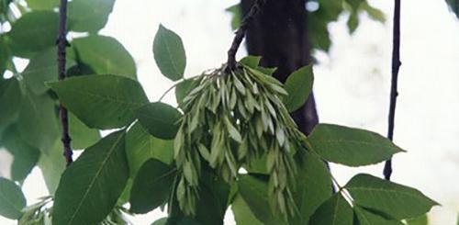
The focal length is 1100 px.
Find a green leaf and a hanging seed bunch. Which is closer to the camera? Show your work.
Green leaf: pixel (101, 99), depth ~ 109.6 cm
Hanging seed bunch: pixel (237, 133), depth ~ 98.3 cm
Compare the depths: 98.3 < 109.6
Answer: hanging seed bunch
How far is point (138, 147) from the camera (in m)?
1.121
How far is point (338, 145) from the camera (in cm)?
108.2
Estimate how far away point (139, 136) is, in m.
1.118
